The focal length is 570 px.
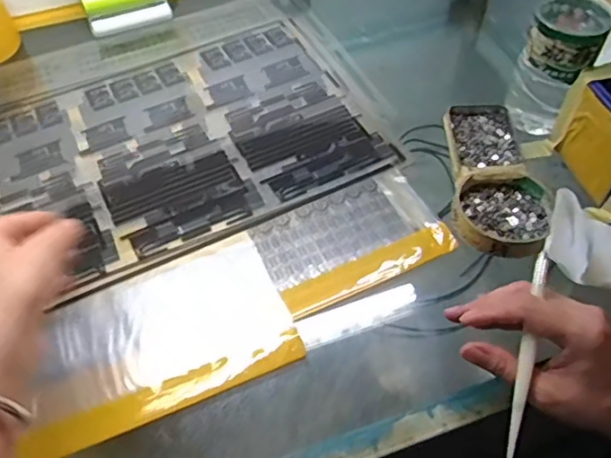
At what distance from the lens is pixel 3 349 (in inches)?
12.33

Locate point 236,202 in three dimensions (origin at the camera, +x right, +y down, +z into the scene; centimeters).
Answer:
(-6.3, -2.4, 52.6)

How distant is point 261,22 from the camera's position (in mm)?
702

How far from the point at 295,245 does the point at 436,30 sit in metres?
0.680

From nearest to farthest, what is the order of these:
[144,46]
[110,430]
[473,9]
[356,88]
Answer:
1. [110,430]
2. [356,88]
3. [144,46]
4. [473,9]

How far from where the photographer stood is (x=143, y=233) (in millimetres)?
503

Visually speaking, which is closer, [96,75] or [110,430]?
[110,430]

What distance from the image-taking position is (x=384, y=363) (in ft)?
2.081

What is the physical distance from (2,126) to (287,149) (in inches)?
12.07

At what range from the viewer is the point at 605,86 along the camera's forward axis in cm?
49.1

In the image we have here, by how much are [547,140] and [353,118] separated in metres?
0.189

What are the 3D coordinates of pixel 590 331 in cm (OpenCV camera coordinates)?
(18.0, 6.5, 36.7)

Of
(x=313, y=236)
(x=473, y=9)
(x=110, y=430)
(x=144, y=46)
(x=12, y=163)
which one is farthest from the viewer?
(x=473, y=9)

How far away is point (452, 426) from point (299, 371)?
0.116 meters

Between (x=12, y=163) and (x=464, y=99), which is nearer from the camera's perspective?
(x=12, y=163)

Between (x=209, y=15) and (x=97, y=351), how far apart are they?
472 millimetres

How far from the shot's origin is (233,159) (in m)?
0.560

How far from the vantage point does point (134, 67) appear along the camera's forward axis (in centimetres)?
65.6

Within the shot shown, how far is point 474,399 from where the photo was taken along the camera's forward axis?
41.8 centimetres

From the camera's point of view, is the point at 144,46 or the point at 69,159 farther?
the point at 144,46

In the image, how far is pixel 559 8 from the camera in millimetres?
528

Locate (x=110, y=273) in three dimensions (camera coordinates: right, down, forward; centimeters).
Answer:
(-16.4, 3.7, 47.9)

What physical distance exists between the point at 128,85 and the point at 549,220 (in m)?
0.454
